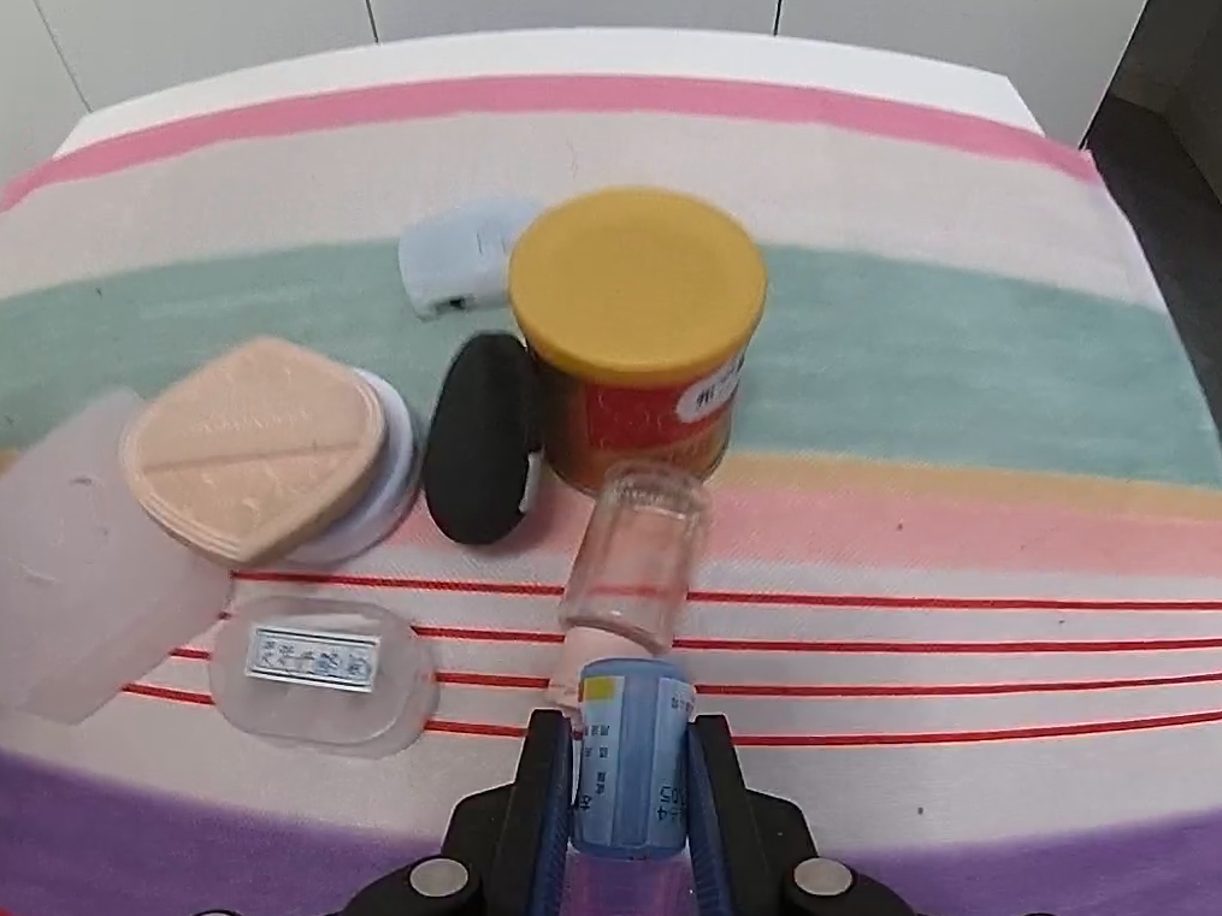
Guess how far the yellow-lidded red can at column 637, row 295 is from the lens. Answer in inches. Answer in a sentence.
The camera sees the yellow-lidded red can at column 637, row 295 at a depth of 6.0 in.
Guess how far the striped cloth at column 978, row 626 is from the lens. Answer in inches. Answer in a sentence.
The camera sees the striped cloth at column 978, row 626 at a depth of 7.0 in.
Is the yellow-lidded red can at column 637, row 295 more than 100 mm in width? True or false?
False
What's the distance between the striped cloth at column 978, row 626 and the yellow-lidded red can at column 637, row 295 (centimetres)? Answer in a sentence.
Measured in 3D, the distance from the striped cloth at column 978, row 626 to the yellow-lidded red can at column 637, row 295 is 12.0 cm.
